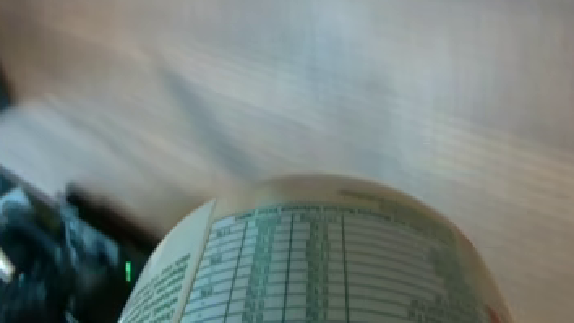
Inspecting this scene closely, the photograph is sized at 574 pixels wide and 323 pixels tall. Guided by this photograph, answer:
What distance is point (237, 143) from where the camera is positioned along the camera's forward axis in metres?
0.305

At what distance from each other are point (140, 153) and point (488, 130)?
279 millimetres

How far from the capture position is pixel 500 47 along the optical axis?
0.552ft

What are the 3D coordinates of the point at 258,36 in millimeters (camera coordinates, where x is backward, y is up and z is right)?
(-241, 56, -12)

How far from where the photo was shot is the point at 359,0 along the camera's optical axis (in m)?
0.194

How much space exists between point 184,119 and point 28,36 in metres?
0.166

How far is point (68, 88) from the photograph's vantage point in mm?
414

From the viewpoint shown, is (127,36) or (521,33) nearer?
(521,33)

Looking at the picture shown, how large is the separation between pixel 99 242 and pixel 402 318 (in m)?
0.493

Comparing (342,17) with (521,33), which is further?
(342,17)

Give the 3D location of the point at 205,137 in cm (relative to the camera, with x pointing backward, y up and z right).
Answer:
(-32.5, 1.5, -4.9)

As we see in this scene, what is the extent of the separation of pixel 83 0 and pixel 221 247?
29.0cm

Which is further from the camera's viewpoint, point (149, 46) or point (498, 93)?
point (149, 46)

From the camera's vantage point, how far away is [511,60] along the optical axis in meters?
0.168

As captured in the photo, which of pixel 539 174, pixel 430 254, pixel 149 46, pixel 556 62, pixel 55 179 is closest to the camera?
pixel 430 254

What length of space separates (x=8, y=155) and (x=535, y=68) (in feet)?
2.091

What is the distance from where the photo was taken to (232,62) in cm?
26.5

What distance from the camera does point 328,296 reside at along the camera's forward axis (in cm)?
6.6

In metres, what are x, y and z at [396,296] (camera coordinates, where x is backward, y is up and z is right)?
(-0.067, -0.018, 0.014)

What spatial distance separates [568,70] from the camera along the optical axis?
158 millimetres

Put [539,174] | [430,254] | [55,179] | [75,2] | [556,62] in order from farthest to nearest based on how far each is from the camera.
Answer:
1. [55,179]
2. [75,2]
3. [539,174]
4. [556,62]
5. [430,254]

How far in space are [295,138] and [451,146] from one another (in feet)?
0.283

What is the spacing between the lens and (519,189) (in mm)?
195
